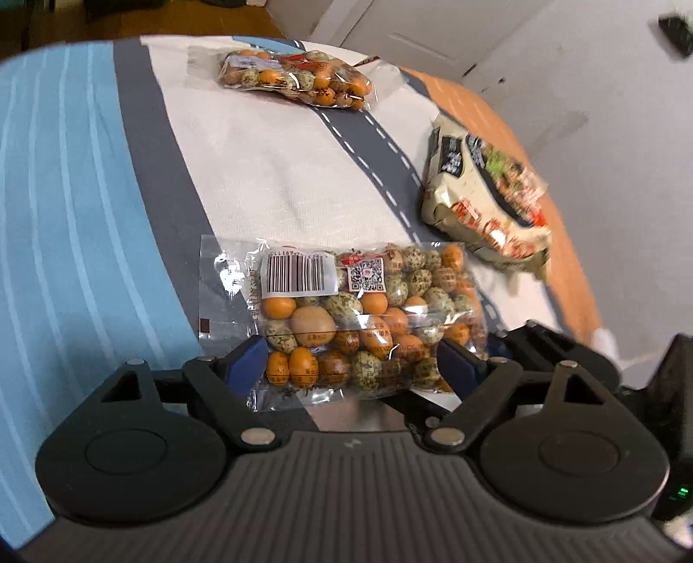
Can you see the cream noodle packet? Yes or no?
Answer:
Yes
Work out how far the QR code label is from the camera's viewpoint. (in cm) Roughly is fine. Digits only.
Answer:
17
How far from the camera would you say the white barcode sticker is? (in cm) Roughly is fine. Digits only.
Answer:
16
